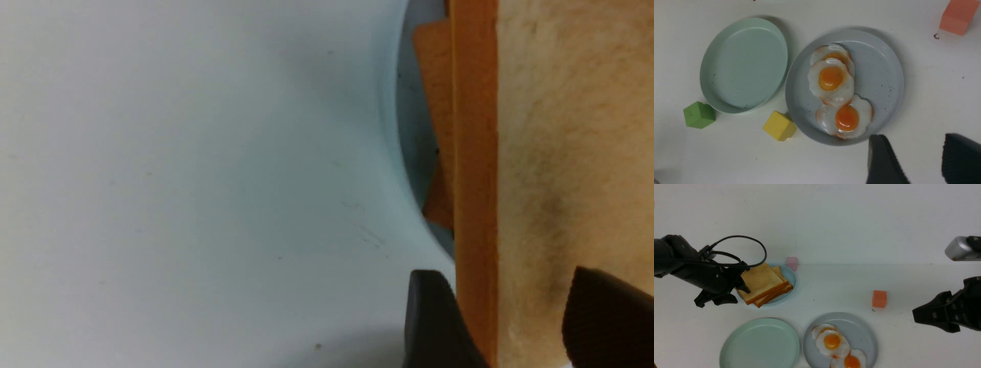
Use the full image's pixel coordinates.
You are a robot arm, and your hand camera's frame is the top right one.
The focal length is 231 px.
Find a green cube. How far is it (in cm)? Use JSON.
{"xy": [698, 115], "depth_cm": 40.9}
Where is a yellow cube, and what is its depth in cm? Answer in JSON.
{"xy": [779, 125], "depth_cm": 35.4}
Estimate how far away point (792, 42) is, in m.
0.430
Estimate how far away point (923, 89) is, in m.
0.337
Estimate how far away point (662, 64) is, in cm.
52.4
